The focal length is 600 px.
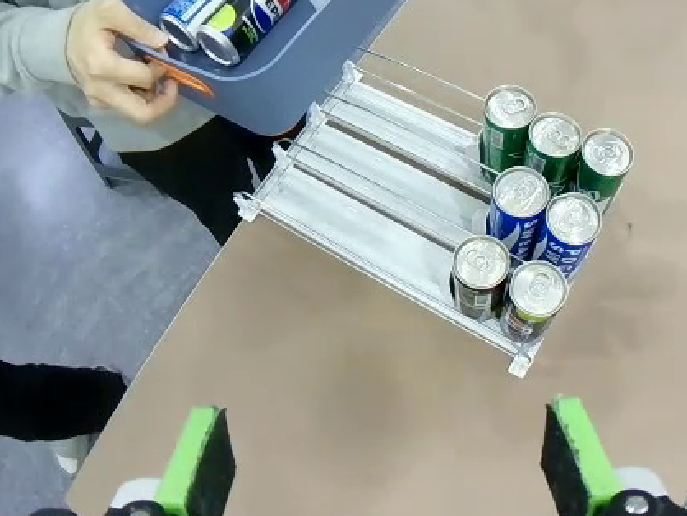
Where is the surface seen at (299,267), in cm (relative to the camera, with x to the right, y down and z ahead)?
(-5.0, 1.0, 67.4)

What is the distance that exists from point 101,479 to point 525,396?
1.602 ft

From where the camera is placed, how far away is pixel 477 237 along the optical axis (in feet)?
1.71

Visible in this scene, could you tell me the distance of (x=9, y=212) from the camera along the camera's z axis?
1896mm

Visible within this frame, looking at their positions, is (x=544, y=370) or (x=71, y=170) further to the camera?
(x=71, y=170)

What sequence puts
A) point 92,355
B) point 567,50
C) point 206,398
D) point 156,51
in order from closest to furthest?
point 156,51, point 206,398, point 567,50, point 92,355

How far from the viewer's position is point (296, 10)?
54.9 centimetres

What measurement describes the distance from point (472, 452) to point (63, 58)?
1.778 feet

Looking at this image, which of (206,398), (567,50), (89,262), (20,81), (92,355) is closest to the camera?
(20,81)

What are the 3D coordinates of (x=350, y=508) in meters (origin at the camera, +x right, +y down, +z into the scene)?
(0.004, 0.258, 0.573)

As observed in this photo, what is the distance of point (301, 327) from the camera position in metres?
0.65

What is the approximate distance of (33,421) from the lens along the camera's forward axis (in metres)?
1.11

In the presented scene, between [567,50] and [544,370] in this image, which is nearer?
[544,370]

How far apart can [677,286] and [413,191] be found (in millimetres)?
326

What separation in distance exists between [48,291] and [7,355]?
25.7 centimetres

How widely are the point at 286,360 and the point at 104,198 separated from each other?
1440 millimetres

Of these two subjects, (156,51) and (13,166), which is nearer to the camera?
(156,51)

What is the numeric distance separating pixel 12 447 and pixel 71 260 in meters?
0.63

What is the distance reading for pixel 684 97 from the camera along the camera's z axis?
66.9 centimetres

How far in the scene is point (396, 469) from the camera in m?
0.58

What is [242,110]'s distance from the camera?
1.601 feet

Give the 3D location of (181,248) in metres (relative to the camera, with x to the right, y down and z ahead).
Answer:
(-0.485, -0.024, 1.728)

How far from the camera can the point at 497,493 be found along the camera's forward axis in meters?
0.55
